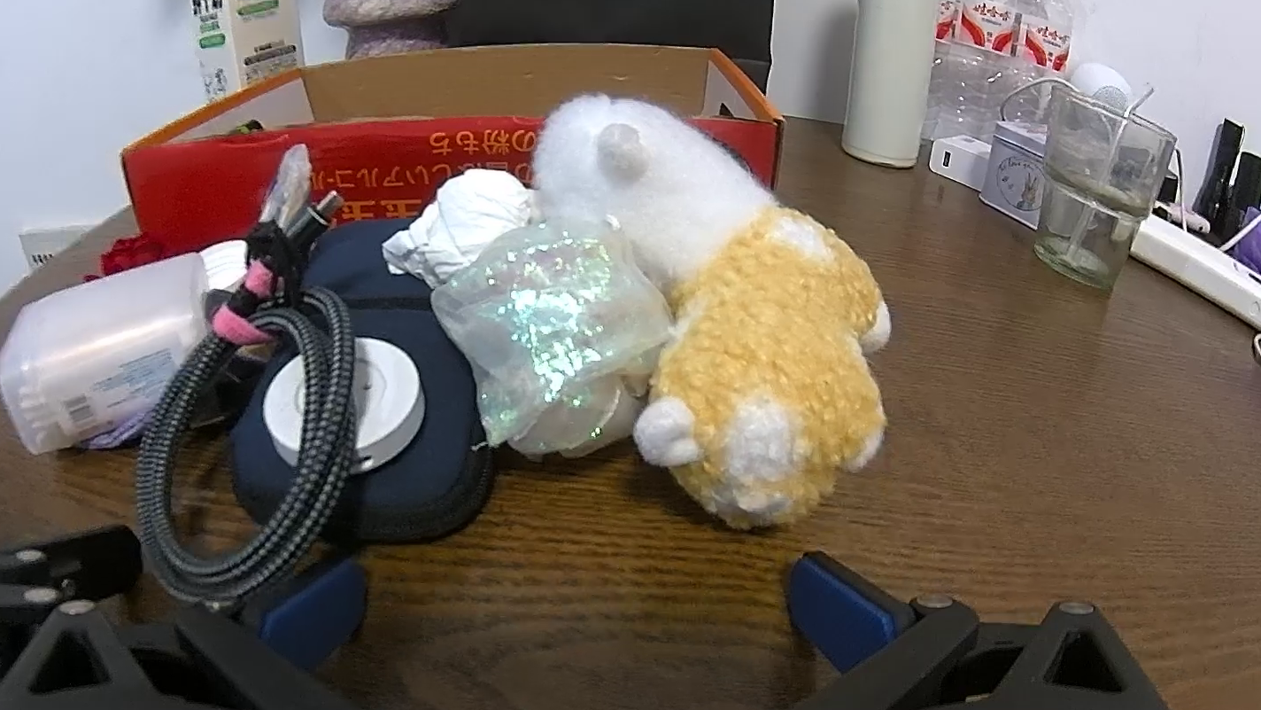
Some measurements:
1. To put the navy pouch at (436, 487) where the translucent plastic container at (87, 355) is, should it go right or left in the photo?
left
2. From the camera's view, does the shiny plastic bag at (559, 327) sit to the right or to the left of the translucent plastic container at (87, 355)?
right
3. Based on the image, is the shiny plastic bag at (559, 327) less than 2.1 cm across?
nope
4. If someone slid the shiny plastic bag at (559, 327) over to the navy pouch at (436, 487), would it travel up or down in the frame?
down
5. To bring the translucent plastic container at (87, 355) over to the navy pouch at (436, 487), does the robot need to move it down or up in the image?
down
